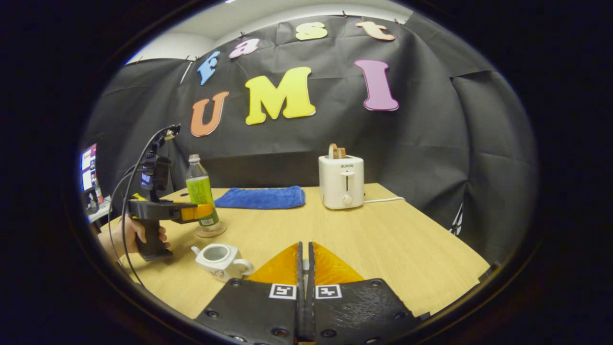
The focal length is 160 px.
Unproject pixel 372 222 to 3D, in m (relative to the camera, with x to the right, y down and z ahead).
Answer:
(0.162, 0.131, 0.345)

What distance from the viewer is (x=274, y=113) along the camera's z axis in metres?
0.66

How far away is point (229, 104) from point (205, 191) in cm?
68.0

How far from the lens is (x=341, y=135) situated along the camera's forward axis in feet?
2.00

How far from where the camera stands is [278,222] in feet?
1.26

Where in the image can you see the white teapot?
(218, 258)

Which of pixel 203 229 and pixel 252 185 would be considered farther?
pixel 252 185

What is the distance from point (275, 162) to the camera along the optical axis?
0.69m

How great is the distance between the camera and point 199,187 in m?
0.28

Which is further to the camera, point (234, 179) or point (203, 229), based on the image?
point (234, 179)

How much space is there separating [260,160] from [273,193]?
22.4 cm

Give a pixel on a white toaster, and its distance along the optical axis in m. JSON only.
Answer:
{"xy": [341, 182], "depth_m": 0.422}

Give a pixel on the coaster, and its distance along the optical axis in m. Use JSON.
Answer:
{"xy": [210, 231], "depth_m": 0.302}

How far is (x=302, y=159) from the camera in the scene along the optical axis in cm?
66.8

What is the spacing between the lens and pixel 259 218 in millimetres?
408

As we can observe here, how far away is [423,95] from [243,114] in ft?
2.97

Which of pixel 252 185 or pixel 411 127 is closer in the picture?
pixel 411 127

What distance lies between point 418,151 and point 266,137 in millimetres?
701

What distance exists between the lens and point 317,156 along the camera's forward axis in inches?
25.65

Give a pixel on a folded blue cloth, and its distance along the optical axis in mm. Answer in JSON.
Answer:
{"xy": [261, 197], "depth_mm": 540}

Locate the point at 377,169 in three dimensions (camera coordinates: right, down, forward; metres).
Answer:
(0.309, -0.036, 0.633)
